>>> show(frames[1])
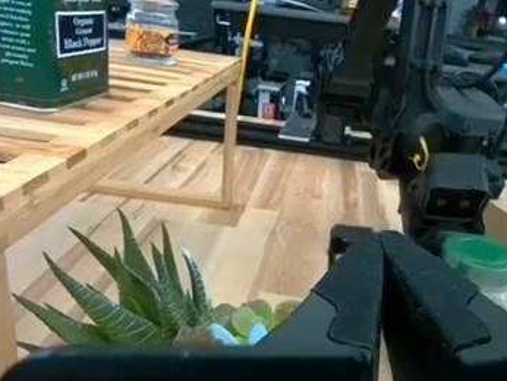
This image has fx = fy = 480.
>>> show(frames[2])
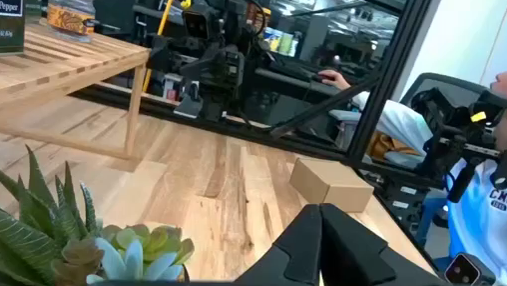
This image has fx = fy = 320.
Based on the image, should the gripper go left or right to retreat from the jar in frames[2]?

right

